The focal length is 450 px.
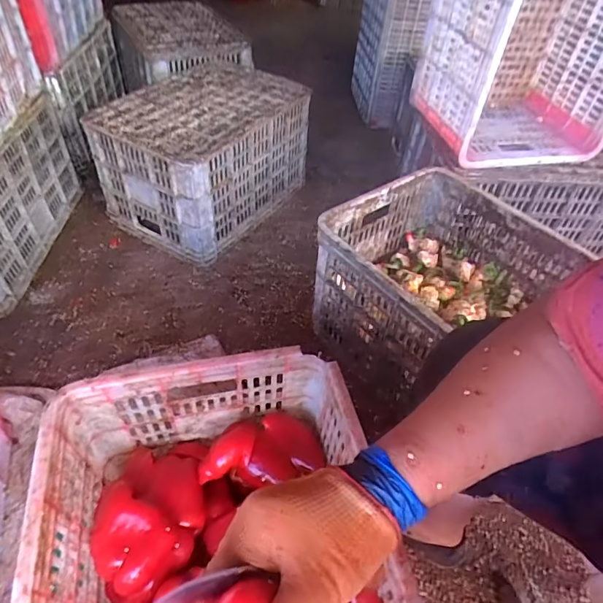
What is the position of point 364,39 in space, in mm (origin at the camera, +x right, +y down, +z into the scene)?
(209, -865, 1478)

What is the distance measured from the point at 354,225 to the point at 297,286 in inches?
10.11

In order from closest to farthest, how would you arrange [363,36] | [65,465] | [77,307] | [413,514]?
[413,514], [65,465], [77,307], [363,36]

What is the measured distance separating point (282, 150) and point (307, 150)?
0.155 m

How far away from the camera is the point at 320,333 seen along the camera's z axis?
0.964m

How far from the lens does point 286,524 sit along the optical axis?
25.2cm

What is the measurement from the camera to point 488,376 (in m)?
0.315

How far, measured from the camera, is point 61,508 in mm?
495

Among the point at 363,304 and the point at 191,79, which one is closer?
the point at 363,304

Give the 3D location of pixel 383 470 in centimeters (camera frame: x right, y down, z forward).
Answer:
(5.3, 10.9, 28.8)

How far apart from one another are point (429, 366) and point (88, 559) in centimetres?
46.9

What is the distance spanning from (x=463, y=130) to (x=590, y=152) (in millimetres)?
340

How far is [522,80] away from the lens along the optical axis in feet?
3.933

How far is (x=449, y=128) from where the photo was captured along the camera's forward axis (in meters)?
0.987

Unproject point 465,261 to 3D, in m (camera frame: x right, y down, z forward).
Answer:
(0.346, -0.084, 0.943)

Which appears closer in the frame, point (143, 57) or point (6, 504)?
point (6, 504)

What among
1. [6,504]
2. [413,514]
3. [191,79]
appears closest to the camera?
[413,514]

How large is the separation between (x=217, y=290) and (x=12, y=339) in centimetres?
43.6

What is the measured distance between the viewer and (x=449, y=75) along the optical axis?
0.911 meters

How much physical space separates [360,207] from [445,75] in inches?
13.77

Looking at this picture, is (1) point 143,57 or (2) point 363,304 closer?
(2) point 363,304

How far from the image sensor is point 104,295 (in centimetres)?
101.8

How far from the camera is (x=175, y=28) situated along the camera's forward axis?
1.354 m
